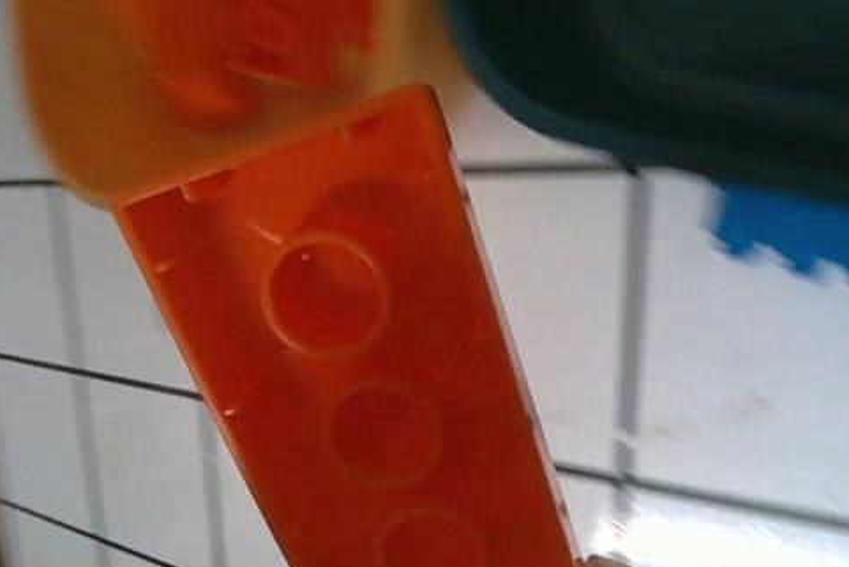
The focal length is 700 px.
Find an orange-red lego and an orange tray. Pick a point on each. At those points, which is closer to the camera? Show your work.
Orange-red lego: at (311, 260), depth ~ 6.2 cm
Orange tray: at (112, 131), depth ~ 25.3 cm
Compare the depths: 6.2 < 25.3
Closer: orange-red lego
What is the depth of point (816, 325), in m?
0.191
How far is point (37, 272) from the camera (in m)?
0.378
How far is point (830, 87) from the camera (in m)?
0.176
